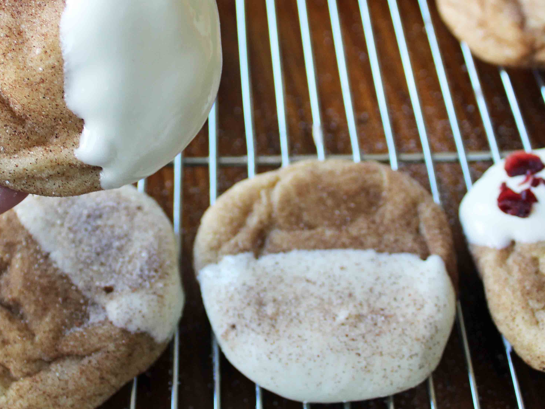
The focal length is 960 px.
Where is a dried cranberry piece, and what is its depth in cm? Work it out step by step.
Pixel: (515, 201)
Edge pixels: (497, 197), (532, 205)
Size in the image = √((532 - 497)² + (205 - 197)²) = 36 px
Physical size ≈ 1.2 cm
Distance from the camera = focal length × physical size / size in the image = 960 × 1.2 / 36 = 32.0 cm
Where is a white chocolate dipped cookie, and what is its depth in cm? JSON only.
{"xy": [65, 44], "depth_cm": 23.9}
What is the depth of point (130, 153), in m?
0.248
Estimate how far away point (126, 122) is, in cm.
24.3
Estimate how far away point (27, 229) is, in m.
0.313
